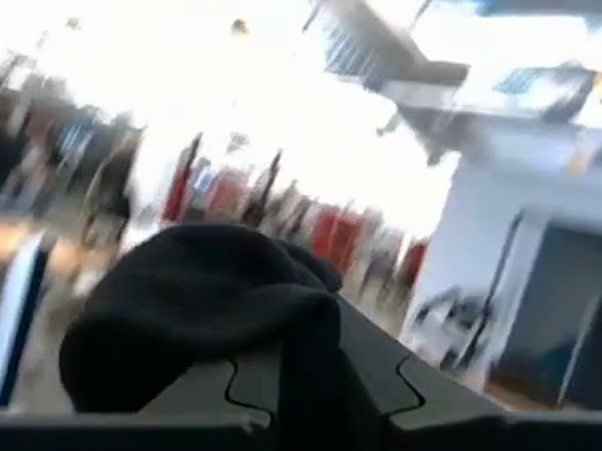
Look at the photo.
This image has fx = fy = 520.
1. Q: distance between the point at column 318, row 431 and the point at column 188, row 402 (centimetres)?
I'd say 2.8 cm.
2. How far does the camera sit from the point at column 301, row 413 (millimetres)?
The depth is 83 mm.
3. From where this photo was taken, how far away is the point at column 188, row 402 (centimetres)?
It's roughly 5.8 cm from the lens.
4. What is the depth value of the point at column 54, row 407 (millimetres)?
Around 2589 mm.
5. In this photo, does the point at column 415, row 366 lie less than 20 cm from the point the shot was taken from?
Yep
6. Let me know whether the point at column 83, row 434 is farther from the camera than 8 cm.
Nope
